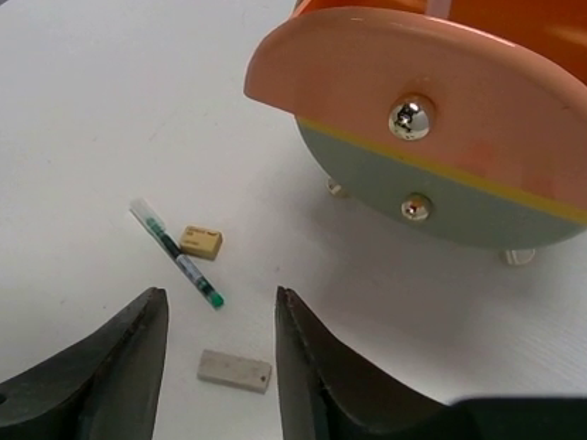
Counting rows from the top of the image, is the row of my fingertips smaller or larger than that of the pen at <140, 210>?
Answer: larger
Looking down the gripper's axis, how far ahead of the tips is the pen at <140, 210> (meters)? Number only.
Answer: 0.272
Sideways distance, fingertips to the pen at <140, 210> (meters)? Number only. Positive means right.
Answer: -0.093
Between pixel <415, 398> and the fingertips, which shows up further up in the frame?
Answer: the fingertips
